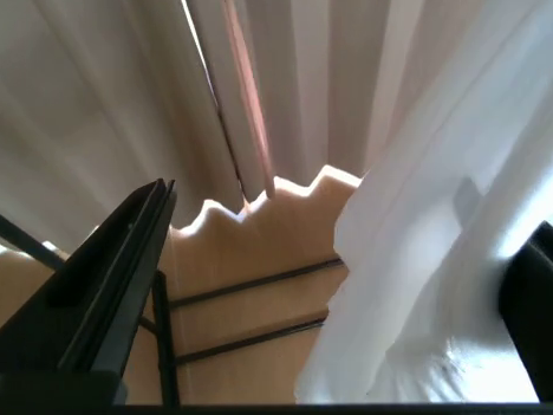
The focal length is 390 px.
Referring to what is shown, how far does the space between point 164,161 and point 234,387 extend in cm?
65.0

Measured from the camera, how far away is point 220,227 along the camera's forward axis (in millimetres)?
1320

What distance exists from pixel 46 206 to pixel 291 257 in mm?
735

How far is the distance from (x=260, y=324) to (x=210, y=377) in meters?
0.199

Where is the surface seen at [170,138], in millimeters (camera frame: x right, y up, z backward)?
(-274, 179, -1007)

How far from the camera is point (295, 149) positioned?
1157 millimetres

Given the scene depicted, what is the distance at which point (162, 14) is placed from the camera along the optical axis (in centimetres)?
72.3

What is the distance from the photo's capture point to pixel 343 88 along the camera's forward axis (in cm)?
102.1

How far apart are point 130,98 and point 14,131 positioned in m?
0.269

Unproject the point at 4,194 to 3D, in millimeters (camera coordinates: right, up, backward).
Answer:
(-720, 35, -1031)

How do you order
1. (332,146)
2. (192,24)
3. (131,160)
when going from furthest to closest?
(332,146) > (131,160) > (192,24)

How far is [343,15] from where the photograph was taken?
0.840 meters

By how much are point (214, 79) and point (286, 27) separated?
191 millimetres

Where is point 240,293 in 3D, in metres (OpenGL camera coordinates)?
(-0.111, -0.266, -1.199)

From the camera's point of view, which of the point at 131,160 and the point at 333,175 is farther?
the point at 333,175

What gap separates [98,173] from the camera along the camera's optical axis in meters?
1.034

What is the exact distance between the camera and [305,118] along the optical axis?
1.051 metres

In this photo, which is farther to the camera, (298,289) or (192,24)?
(298,289)

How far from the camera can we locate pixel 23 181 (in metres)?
1.010

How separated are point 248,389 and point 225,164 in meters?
0.627

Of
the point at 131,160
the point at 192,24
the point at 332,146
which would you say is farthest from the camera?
the point at 332,146

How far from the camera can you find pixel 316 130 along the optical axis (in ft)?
3.709
